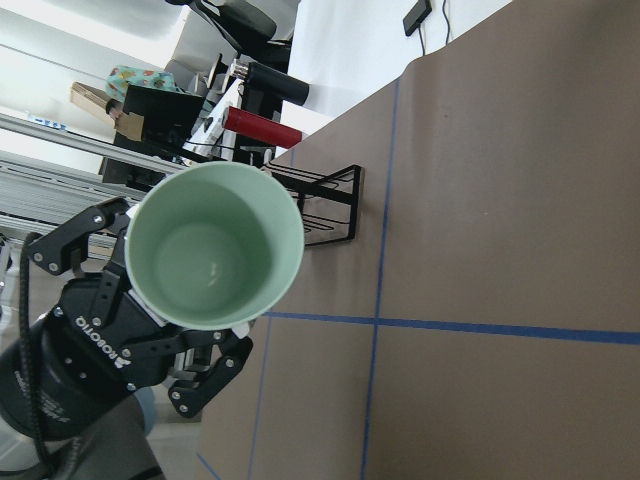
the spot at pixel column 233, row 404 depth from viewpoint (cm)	112
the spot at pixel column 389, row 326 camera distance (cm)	65
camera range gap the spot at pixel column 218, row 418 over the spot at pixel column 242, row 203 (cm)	94
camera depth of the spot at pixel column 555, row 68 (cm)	49
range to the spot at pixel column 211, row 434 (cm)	122
